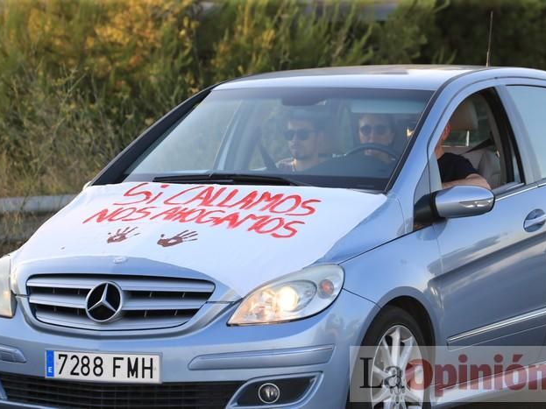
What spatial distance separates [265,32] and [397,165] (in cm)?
1836

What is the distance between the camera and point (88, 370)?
9262mm

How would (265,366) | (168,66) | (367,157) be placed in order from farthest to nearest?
1. (168,66)
2. (367,157)
3. (265,366)

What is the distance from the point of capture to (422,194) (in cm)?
1066

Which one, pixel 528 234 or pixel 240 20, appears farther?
pixel 240 20

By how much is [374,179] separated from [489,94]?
5.58 ft

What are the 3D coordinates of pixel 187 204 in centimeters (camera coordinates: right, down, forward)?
(-36, 0, 1067)

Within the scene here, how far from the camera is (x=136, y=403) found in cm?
922

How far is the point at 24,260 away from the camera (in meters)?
10.1

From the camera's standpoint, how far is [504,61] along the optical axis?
133 ft

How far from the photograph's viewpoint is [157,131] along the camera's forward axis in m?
12.7

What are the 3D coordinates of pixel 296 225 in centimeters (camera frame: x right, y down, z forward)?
(9, 8, 1001)

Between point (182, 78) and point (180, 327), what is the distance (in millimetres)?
18940

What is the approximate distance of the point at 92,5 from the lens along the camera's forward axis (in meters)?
28.9

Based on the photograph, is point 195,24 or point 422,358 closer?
point 422,358

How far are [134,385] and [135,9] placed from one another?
20020 mm

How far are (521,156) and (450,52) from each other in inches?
1056

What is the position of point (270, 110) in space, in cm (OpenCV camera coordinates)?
(-1, -46, 1249)

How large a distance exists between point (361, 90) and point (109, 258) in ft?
8.64

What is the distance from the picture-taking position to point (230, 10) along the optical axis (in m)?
31.1

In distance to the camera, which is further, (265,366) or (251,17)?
(251,17)

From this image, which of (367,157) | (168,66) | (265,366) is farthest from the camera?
(168,66)

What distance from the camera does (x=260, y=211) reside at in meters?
10.3
